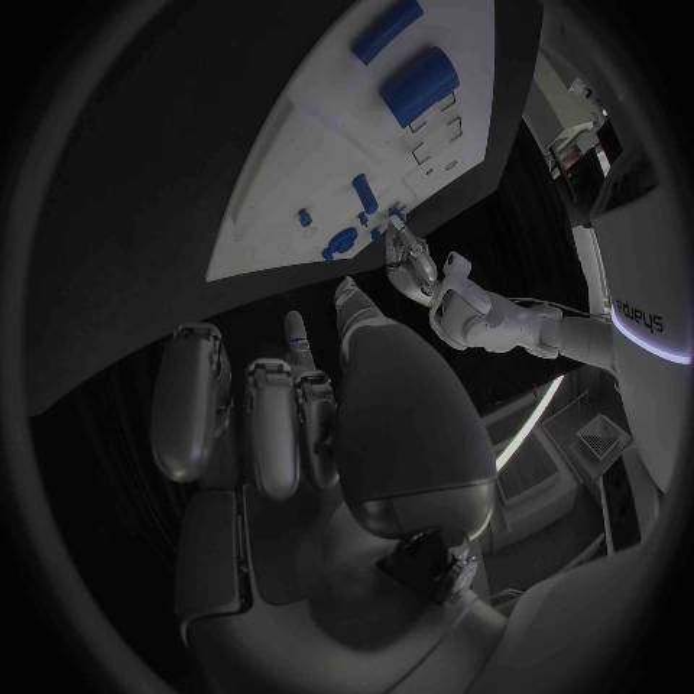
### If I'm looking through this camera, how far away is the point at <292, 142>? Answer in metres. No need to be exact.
It's roughly 0.11 m from the lens.

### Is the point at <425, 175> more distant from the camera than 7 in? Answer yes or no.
Yes

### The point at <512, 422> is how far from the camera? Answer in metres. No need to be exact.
1.66 m, roughly.

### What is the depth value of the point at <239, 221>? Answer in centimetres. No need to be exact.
Looks like 16 cm.

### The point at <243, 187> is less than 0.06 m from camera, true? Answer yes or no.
No

